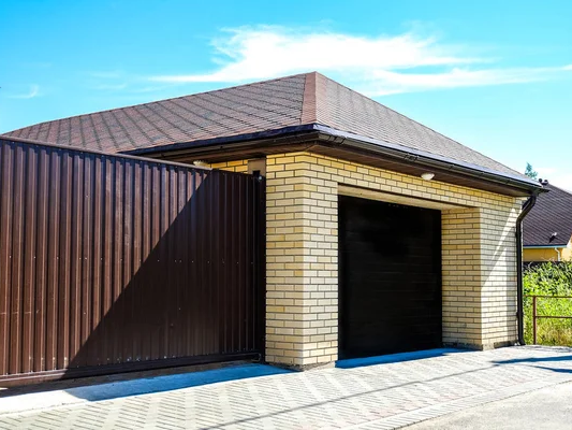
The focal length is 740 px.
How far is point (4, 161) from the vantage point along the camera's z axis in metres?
6.88

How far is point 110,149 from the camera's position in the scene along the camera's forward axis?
442 inches

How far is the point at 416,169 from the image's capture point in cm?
1071

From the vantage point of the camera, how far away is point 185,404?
6.87m

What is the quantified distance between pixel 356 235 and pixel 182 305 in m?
3.43

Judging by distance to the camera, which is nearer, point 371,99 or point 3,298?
point 3,298

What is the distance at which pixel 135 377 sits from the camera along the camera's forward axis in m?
8.14

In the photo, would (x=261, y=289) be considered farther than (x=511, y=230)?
No

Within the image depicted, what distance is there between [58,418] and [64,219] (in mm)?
2067

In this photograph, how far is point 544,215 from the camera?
39117 millimetres

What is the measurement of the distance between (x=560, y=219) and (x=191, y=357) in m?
33.4

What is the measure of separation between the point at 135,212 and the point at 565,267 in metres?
14.6

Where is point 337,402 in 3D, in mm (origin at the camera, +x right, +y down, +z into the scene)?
(501, 1823, 7149)

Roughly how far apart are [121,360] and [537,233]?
32.5 meters

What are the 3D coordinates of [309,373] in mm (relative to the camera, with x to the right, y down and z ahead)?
(288, 1927, 8950)

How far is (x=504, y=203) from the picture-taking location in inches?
539

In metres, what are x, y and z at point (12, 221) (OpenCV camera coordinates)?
(-2.56, 0.07, 6.93)

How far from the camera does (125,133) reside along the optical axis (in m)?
12.4

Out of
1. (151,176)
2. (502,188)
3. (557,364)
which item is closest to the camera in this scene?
(151,176)

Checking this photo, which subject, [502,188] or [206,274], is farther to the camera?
[502,188]

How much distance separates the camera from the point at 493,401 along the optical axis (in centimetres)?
747

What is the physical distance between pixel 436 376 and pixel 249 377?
7.76 feet

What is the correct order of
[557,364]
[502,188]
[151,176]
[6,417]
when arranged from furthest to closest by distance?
[502,188] > [557,364] > [151,176] > [6,417]
